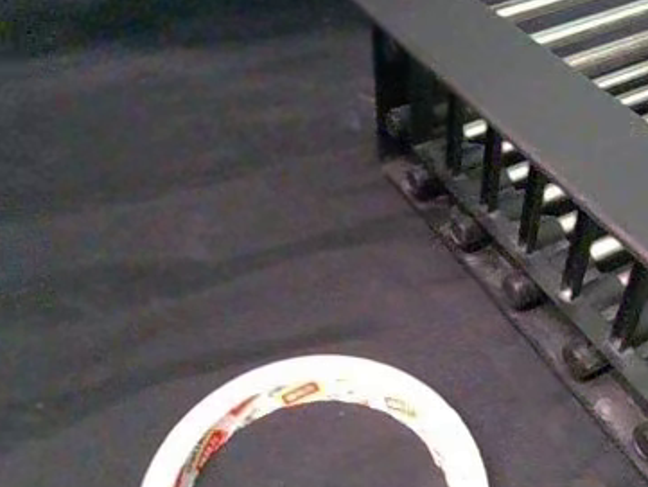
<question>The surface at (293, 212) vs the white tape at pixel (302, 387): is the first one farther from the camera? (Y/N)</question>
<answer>Y</answer>
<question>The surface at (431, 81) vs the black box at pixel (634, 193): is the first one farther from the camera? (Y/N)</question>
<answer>Y</answer>
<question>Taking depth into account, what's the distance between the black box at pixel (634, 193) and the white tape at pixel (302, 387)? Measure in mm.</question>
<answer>around 114 millimeters</answer>
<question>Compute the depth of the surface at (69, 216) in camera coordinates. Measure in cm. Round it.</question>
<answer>around 29 centimeters</answer>
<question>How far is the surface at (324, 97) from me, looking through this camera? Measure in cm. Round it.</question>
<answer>around 34 centimeters</answer>
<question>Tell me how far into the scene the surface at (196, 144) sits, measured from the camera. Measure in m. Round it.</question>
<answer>around 0.32 meters</answer>
